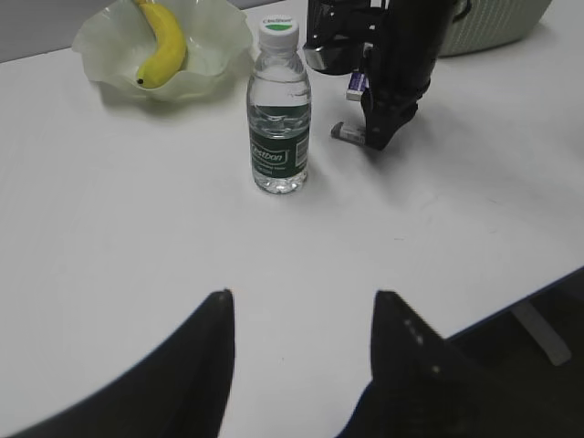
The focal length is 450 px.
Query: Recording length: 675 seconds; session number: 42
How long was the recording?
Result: 675 seconds
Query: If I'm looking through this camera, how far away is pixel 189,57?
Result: It's 608mm away.
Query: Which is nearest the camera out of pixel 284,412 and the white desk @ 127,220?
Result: That would be pixel 284,412.
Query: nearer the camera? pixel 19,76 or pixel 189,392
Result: Pixel 189,392, it seems.
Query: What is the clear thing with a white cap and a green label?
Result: A plastic water bottle
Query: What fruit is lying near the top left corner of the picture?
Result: A banana
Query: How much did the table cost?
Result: Can't tell from the photo
